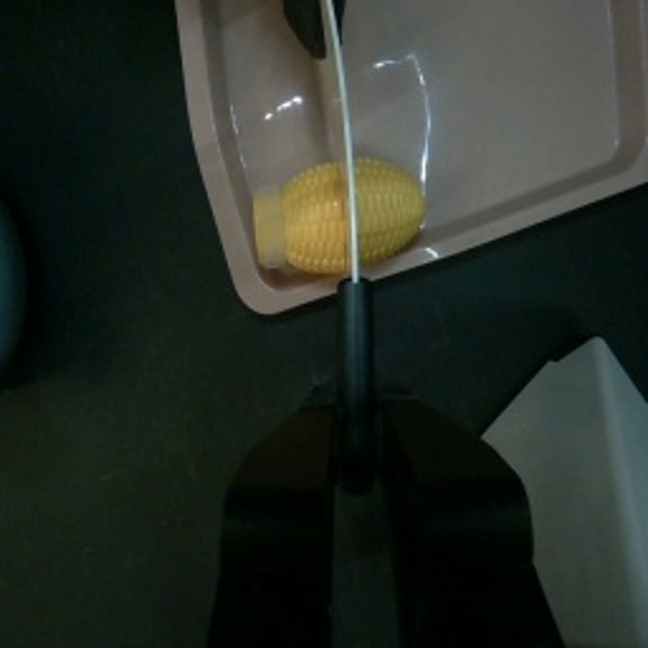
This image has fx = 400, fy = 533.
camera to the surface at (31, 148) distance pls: About 0.190 m.
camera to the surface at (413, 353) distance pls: About 0.181 m.
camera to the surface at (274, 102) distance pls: About 0.180 m.
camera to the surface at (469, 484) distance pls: About 0.072 m.
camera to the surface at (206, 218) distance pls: About 0.185 m.
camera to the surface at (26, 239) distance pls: About 0.191 m.
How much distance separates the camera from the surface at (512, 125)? About 0.175 m.
